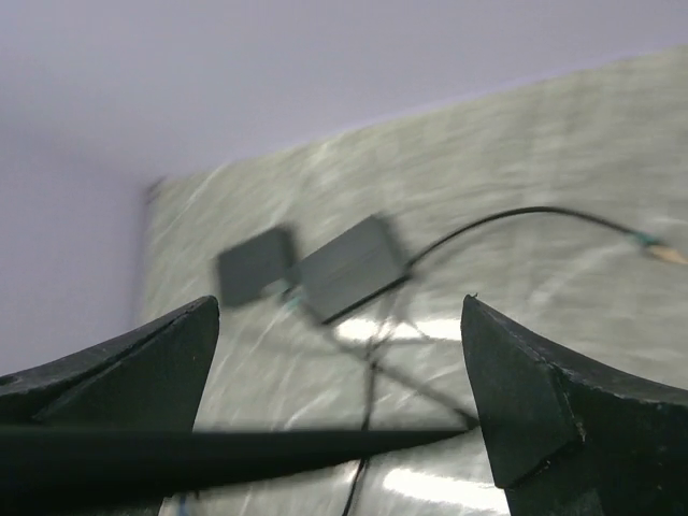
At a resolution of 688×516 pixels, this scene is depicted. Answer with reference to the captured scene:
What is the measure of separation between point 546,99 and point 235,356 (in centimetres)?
58.3

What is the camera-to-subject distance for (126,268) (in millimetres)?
874

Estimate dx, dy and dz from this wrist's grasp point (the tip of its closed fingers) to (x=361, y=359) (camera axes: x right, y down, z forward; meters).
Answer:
(0.018, 0.122, 0.422)

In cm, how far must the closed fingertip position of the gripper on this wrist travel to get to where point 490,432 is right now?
6.3

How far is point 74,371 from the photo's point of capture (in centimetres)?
8.3

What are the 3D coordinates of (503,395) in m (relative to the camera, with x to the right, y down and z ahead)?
(0.038, 0.035, 0.106)

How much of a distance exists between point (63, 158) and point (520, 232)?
81.2 cm

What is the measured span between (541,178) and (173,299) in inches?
25.95

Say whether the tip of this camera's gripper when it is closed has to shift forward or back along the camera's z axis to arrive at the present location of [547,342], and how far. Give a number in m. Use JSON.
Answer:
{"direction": "back", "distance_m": 0.048}

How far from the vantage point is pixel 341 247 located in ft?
1.966

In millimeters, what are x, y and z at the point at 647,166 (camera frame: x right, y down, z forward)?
(317, -96, 448)

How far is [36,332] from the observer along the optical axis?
28.53 inches

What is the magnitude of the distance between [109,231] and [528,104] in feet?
2.609

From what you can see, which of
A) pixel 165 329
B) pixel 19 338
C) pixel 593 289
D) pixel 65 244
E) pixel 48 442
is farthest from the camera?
pixel 65 244

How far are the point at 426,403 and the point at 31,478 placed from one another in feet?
1.613

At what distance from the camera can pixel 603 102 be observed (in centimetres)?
48.3

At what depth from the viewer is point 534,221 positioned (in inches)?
19.45

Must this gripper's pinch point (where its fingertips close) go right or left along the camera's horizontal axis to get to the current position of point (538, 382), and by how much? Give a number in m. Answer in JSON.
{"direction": "right", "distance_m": 0.043}

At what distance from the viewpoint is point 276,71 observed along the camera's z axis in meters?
0.538

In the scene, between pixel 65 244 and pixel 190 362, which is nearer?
pixel 190 362

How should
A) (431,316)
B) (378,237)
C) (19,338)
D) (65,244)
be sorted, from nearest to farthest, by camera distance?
(431,316), (378,237), (19,338), (65,244)

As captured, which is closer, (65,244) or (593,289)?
(593,289)

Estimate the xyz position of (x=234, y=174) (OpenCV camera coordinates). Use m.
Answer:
(-0.217, -0.150, 0.783)

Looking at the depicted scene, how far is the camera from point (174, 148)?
765 millimetres

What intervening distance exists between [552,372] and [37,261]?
0.882m

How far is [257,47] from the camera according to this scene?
0.497 meters

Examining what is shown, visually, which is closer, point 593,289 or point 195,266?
point 593,289
